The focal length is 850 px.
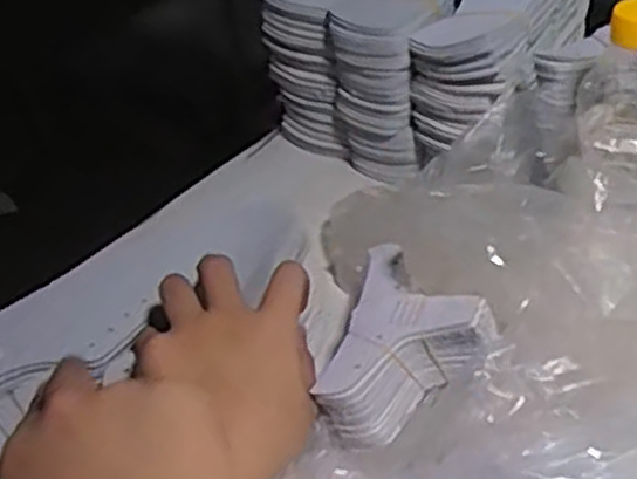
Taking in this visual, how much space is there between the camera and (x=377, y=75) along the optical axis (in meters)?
0.63

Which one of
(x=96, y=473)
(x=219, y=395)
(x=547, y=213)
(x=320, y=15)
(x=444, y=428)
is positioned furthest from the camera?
(x=320, y=15)

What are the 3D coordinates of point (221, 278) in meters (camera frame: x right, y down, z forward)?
(-0.055, 0.022, 0.488)

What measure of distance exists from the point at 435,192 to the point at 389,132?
9.8 cm

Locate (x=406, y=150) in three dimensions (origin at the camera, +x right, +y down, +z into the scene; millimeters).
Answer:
(68, -68, 647)

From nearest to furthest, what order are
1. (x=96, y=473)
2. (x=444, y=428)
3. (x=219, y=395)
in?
(x=96, y=473)
(x=219, y=395)
(x=444, y=428)

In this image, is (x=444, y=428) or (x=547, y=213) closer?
(x=444, y=428)

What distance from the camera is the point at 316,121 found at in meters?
0.71

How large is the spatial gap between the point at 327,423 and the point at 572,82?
0.27 metres

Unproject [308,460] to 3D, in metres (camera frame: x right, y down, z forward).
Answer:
(-0.005, 0.117, 0.455)

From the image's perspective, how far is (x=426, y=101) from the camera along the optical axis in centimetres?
61.2

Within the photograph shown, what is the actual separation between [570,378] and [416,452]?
90 mm

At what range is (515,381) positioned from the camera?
44.6 centimetres

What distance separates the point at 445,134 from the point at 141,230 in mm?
242

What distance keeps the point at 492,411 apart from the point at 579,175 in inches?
7.28

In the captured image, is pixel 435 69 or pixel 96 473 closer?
pixel 96 473

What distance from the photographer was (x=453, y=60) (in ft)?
1.85

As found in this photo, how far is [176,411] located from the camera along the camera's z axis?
309 millimetres

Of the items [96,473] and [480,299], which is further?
[480,299]

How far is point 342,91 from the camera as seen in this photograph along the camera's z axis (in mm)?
665

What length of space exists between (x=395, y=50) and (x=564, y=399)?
0.940 ft

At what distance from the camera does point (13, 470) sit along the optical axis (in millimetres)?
320

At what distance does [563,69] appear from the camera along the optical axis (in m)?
0.55
